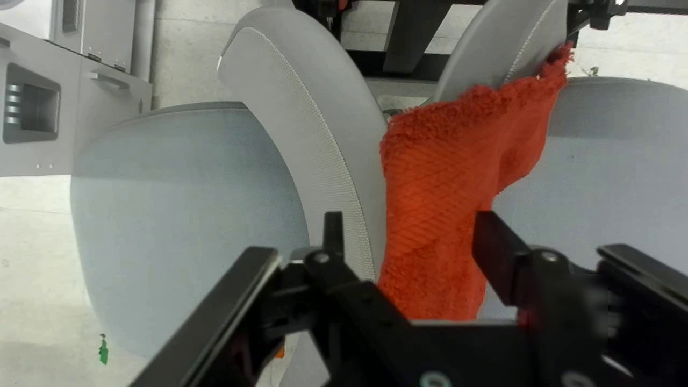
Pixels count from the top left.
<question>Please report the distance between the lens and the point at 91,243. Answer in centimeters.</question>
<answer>approximately 76 centimeters</answer>
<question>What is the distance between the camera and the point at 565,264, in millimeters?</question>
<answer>approximately 124 millimeters</answer>
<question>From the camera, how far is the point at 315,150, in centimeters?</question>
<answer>approximately 36 centimeters</answer>
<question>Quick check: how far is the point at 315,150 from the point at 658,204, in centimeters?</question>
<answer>approximately 59 centimeters</answer>
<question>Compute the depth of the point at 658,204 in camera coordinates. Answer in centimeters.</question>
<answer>approximately 62 centimeters</answer>
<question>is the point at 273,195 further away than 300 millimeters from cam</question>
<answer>yes</answer>
